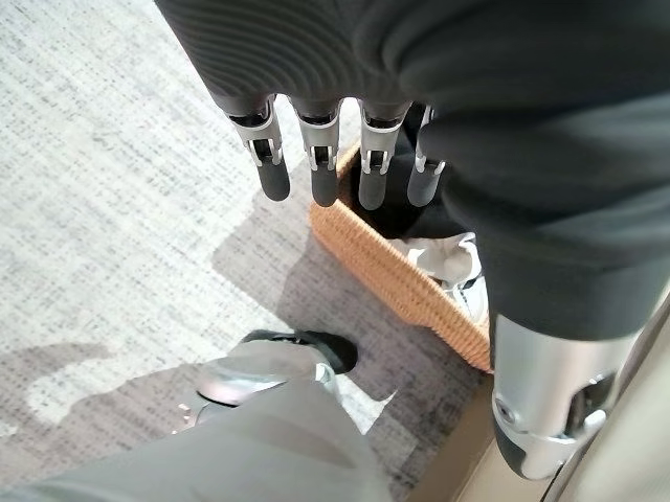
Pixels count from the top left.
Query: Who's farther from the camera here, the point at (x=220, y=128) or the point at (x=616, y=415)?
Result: It would be the point at (x=220, y=128).
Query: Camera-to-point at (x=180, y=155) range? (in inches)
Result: About 21.3 inches.
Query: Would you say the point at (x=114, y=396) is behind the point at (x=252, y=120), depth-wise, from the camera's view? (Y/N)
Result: Y.
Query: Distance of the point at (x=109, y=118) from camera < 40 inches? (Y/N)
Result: Y.
